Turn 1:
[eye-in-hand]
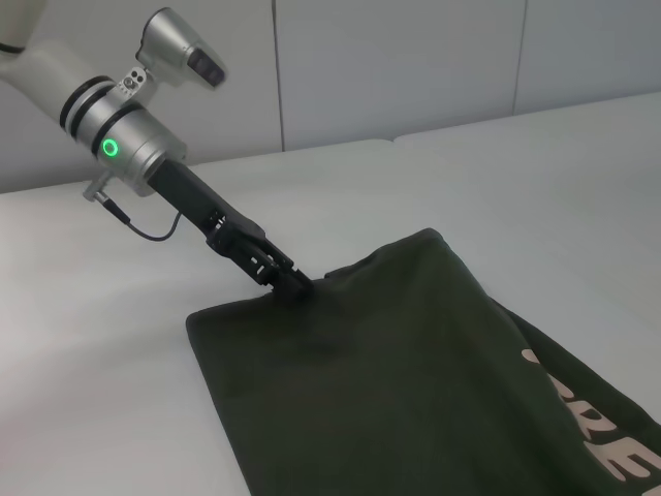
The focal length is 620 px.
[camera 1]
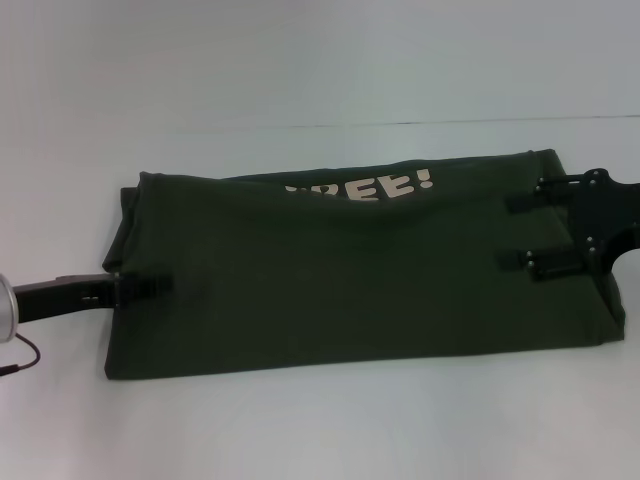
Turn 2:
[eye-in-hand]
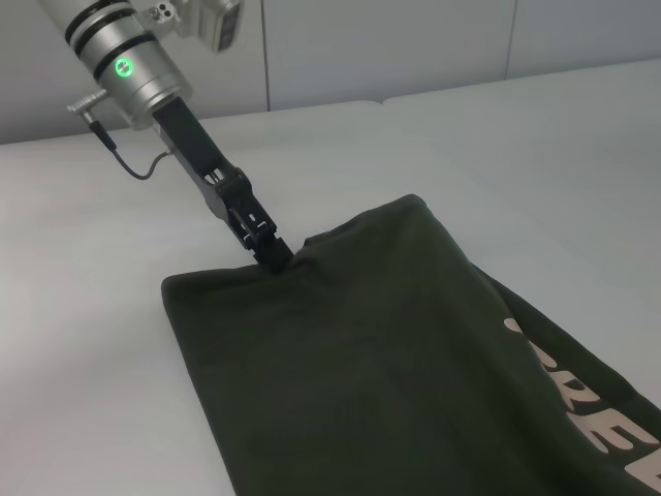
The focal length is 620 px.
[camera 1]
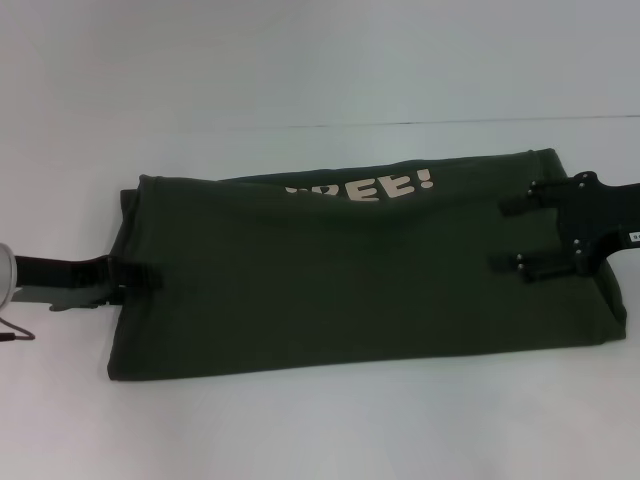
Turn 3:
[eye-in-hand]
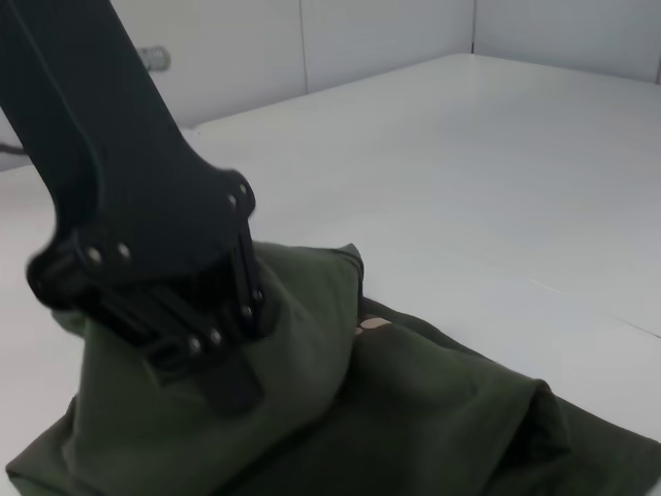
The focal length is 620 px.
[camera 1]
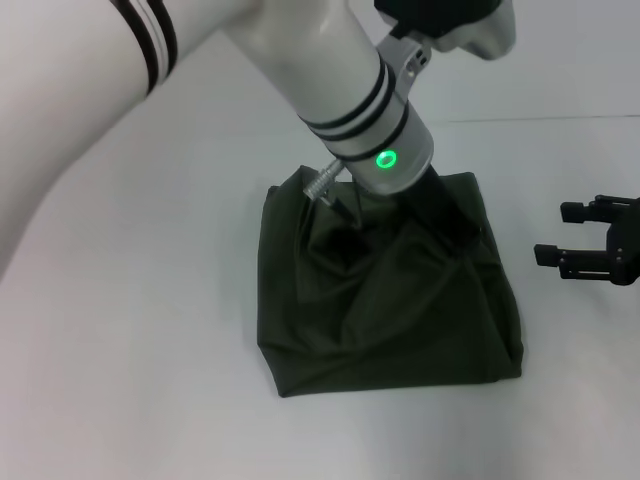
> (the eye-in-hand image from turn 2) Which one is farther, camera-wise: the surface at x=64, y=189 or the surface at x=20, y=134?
surface at x=20, y=134
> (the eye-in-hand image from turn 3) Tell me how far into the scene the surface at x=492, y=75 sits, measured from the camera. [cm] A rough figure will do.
109
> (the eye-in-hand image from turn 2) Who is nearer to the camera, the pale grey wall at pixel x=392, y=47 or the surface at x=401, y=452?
surface at x=401, y=452
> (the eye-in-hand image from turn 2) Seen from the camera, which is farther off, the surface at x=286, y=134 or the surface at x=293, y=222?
surface at x=286, y=134
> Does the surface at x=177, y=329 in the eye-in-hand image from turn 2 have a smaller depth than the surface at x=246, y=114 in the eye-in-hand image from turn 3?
Yep.
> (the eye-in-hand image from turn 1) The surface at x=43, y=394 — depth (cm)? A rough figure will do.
47
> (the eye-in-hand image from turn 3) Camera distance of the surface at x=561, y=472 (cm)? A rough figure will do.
32
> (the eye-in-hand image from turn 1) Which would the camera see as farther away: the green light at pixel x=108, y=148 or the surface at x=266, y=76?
surface at x=266, y=76
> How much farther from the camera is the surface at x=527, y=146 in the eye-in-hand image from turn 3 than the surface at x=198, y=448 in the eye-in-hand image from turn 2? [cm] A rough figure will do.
39
